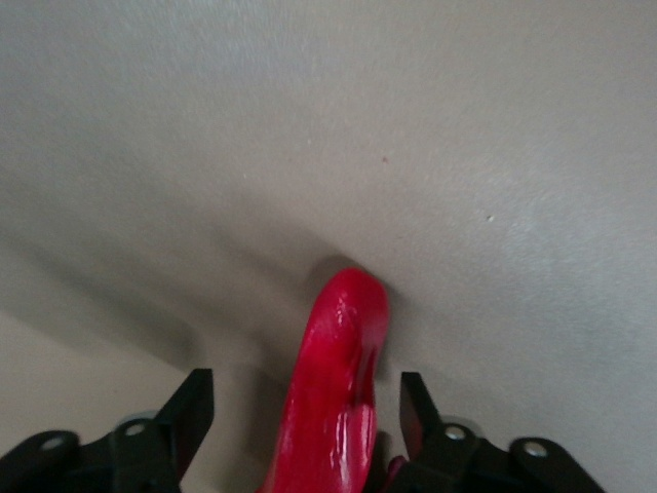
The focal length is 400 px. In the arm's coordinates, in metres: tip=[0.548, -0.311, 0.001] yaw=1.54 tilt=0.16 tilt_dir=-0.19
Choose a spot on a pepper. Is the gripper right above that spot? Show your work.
Pepper: at (326, 431)
Spot straight below the gripper: (306, 401)
Gap right in the picture ≈ 0.010 m
Gap up in the picture ≈ 0.010 m (as if seen from straight overhead; perspective puts the point's pixel below the landing spot)
Picture right, in the arm's axes = (cos(yaw), sin(yaw)) = (cos(1.54), sin(1.54)) = (0.031, 1.000)
Picture up, in the arm's axes = (-sin(yaw), cos(yaw)) = (-1.000, 0.031)
Move = gap right × picture right + gap up × picture up = 0.010 × (0.031, 1.000) + 0.010 × (-1.000, 0.031) = (-0.010, 0.010) m
Target = tip + move = (0.548, -0.311) + (-0.010, 0.010) = (0.538, -0.301) m
Length of the move = √((-0.010)² + 0.010²) = 0.014 m
Lined up (within 0.02 m)? 0.014 < 0.02, so yes
